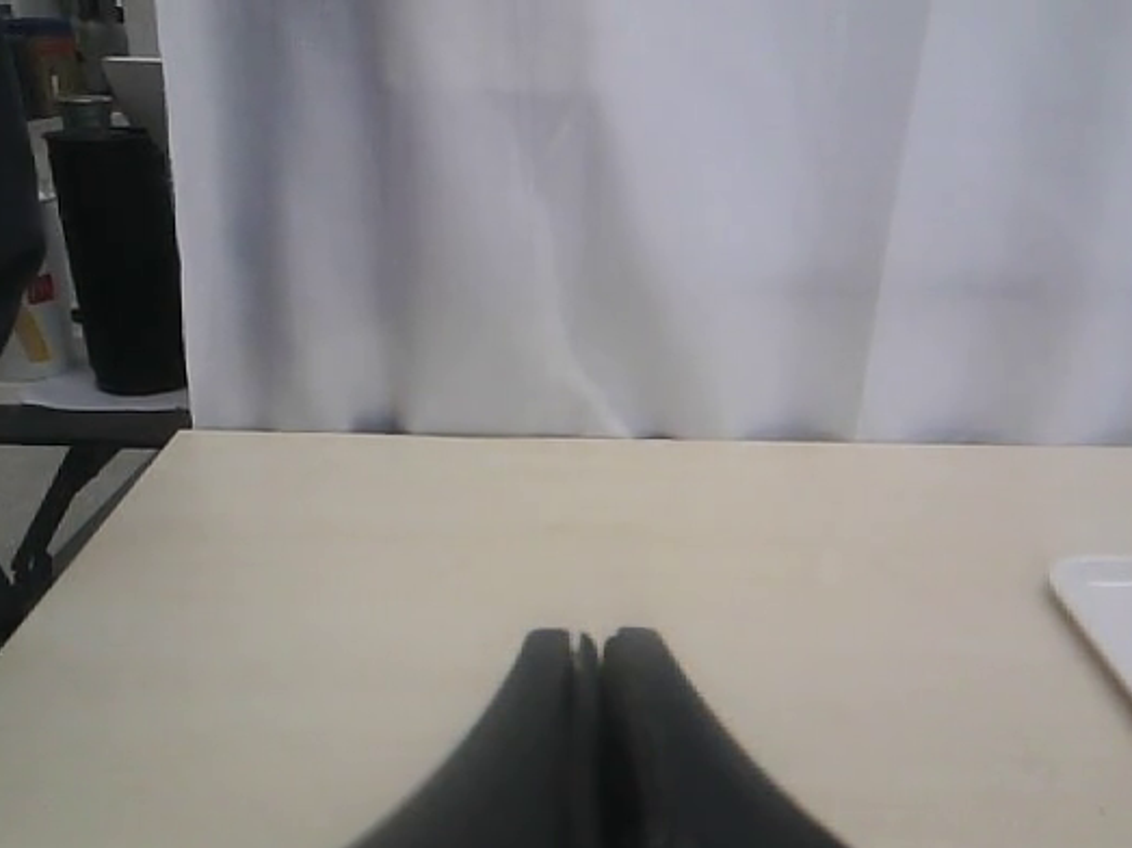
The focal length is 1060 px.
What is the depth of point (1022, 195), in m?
0.64
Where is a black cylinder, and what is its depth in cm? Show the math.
Position in the image: (107, 171)
Endpoints: (103, 130), (147, 392)
Span in the image = sqrt((147 - 103)^2 + (392 - 130)^2) = 266 px
Actual span: about 19.6 cm
Depth = focal length * actual span / span in the image = 1060 * 19.6 / 266 = 78.1 cm
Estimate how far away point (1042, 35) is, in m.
0.59
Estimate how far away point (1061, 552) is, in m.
0.60
